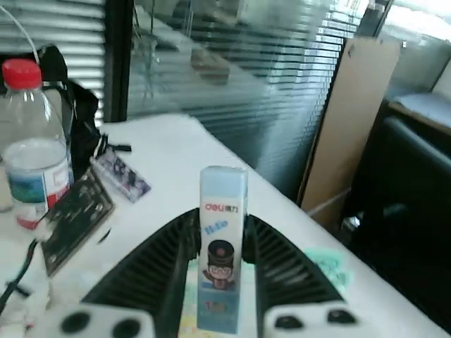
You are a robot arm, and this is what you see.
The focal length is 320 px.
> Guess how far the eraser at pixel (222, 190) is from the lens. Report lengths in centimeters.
about 12.5cm
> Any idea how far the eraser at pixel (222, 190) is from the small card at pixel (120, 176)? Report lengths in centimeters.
about 43.6cm
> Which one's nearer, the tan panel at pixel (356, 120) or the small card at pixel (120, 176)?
the small card
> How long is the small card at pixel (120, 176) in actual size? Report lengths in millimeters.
about 94mm
